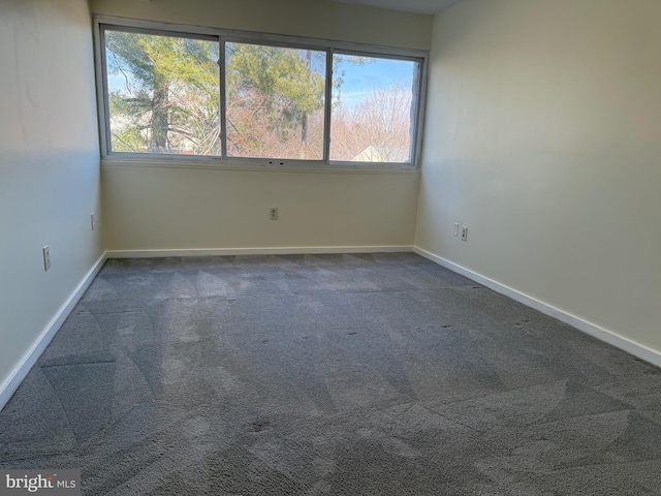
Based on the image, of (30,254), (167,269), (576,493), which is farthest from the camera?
(167,269)

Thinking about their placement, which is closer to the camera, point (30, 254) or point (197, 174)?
point (30, 254)

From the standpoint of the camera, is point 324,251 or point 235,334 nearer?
point 235,334

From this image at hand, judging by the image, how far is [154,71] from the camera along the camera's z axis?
11.5 ft

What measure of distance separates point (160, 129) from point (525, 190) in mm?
3043

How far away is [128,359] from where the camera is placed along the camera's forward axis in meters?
1.95

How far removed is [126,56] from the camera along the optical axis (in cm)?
346

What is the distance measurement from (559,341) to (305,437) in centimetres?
164

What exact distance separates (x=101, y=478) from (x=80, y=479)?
6 centimetres

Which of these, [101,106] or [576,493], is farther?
[101,106]

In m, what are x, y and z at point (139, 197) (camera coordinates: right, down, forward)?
(-1.70, -0.45, 3.68)

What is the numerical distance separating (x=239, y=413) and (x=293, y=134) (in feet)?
9.66

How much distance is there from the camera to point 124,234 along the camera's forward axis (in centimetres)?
373

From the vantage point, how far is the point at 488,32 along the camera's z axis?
321 centimetres

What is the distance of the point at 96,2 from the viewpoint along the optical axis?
3.28m

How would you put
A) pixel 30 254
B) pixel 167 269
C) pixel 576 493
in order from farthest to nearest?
pixel 167 269, pixel 30 254, pixel 576 493

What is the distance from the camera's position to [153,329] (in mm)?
2281

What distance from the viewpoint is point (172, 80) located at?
3564 millimetres

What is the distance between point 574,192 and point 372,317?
4.79 ft

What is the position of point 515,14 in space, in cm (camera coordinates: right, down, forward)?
(132, -165, 292)

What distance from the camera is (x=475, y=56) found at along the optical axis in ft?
11.1

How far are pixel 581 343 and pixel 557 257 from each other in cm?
60

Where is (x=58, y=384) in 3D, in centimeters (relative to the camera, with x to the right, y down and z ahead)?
(-114, 57, 172)
